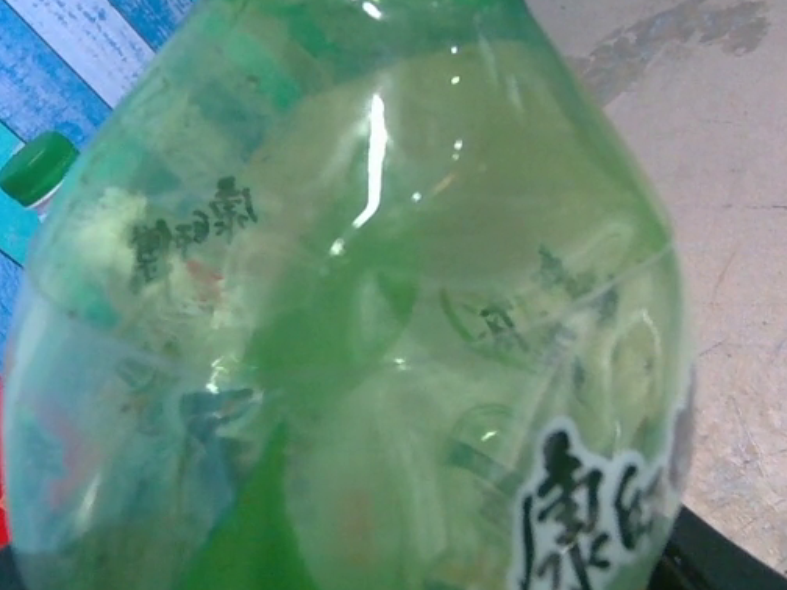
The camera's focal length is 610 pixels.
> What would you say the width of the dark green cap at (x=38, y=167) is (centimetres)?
Close to 3.9 centimetres.
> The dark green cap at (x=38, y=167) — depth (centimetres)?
It's 30.2 centimetres away.
